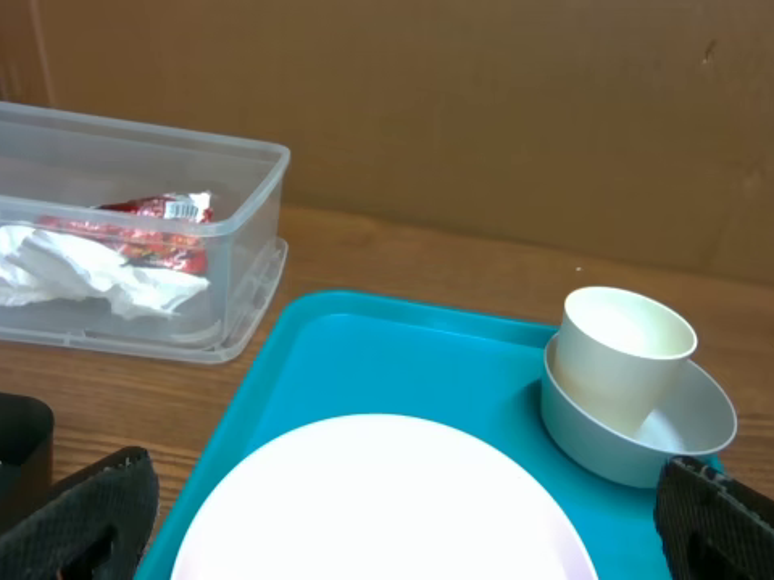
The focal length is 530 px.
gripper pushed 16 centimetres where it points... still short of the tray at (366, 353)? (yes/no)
Yes
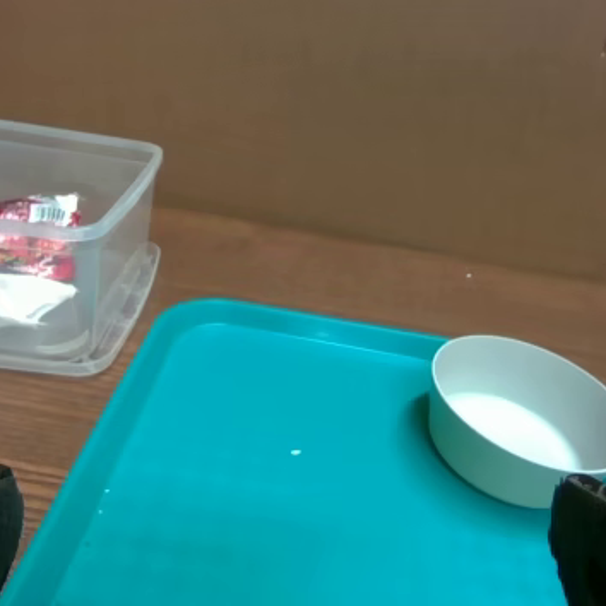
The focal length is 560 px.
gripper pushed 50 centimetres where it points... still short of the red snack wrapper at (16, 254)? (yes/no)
No
